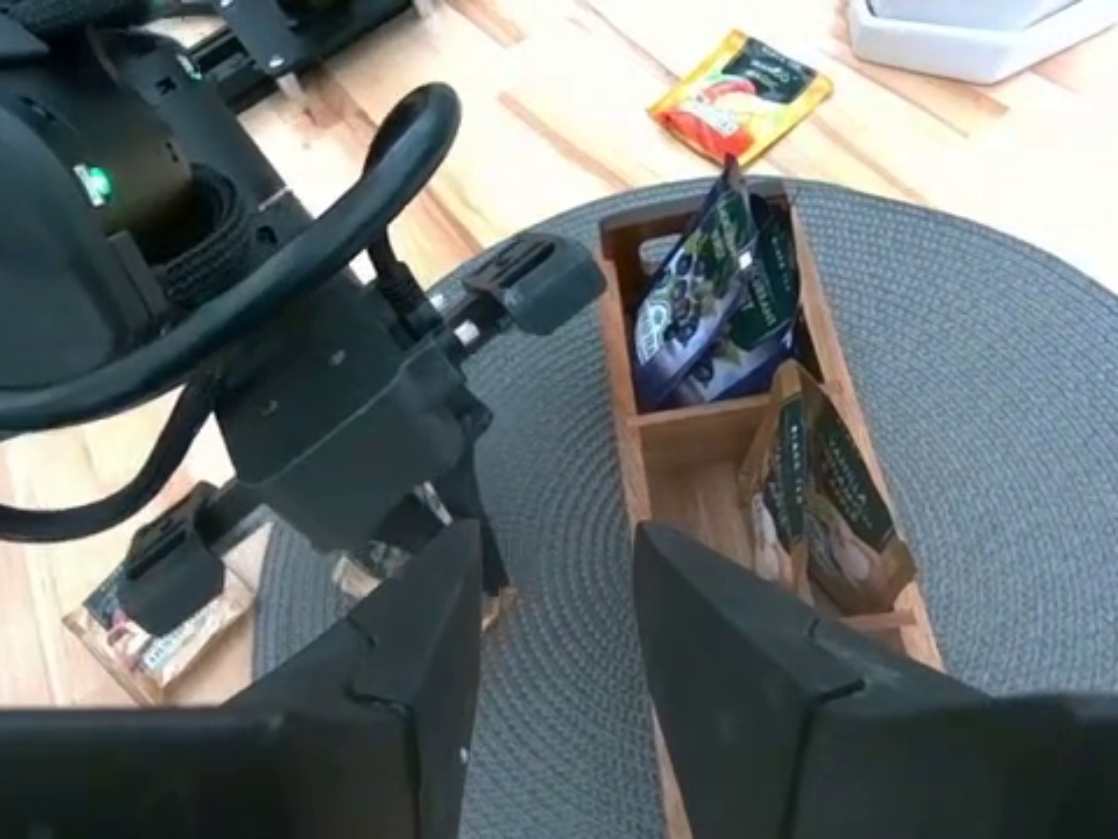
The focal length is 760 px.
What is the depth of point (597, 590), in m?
0.287
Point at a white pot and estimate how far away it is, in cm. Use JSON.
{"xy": [967, 54], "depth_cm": 34.9}
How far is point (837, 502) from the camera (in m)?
0.211
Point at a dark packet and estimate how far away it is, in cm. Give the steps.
Position in the image: (697, 290)
Endpoints: (636, 382), (748, 211)
Size in the image = √((748 − 636)² + (382 − 211)²) = 204 px
Actual size ≈ 6.9 cm
Depth = focal length × actual size / size in the image = 760 × 6.9 / 204 = 25.7 cm
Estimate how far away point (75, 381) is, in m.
0.141
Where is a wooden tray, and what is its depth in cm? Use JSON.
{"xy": [681, 446], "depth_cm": 27.2}
